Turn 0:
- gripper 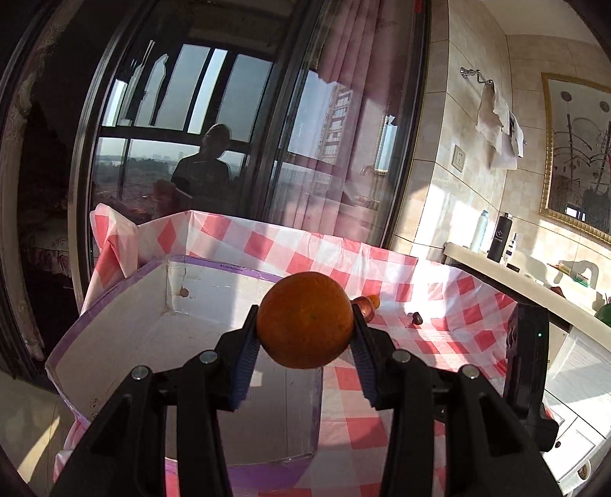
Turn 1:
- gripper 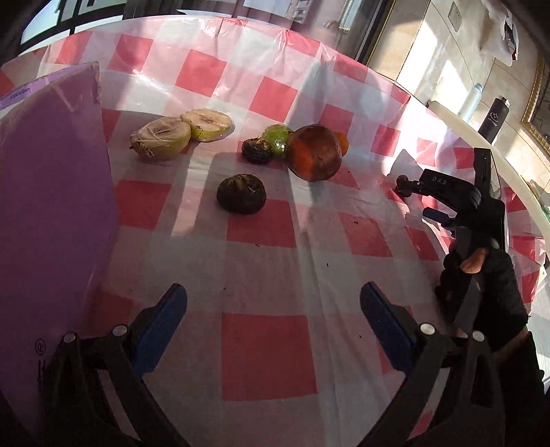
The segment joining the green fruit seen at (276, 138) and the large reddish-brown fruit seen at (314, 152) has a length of 0.07m.
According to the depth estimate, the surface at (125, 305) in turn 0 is 0.25m from the camera.
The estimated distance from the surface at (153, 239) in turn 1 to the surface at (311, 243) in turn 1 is 0.13m.
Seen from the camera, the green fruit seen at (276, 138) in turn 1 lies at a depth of 0.25m.
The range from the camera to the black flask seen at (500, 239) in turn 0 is 0.72m.
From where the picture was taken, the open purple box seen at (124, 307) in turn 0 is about 0.25m away.
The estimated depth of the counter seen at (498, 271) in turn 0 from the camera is 0.64m.
